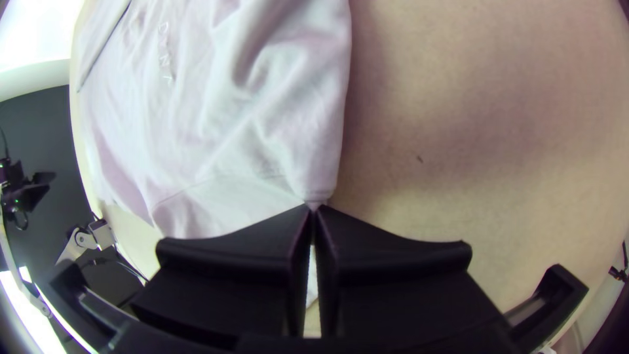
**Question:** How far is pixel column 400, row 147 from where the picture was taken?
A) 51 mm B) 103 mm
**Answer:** B

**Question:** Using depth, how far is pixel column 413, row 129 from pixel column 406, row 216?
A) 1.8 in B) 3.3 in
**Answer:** A

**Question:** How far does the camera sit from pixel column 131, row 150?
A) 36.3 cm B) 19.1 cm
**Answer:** B

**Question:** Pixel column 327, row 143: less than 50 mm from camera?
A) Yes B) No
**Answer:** B

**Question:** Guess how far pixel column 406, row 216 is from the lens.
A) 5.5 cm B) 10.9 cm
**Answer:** B

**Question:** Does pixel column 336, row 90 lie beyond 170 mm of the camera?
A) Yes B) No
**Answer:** B

